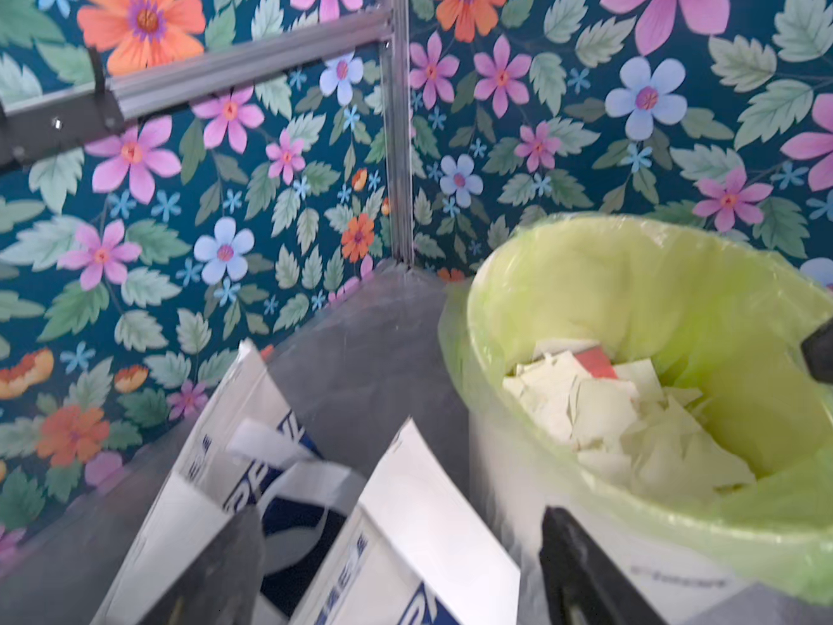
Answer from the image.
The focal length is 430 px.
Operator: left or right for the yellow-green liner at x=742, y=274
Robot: Right.
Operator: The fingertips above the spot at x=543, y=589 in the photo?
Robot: Yes.
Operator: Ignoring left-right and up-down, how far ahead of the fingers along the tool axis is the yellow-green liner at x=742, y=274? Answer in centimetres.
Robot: 24.5 cm.
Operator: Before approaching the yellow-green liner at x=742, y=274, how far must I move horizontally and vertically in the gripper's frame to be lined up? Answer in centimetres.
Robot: Right by 26.7 cm, then down by 5.5 cm.
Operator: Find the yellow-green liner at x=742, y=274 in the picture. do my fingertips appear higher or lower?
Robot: Lower.
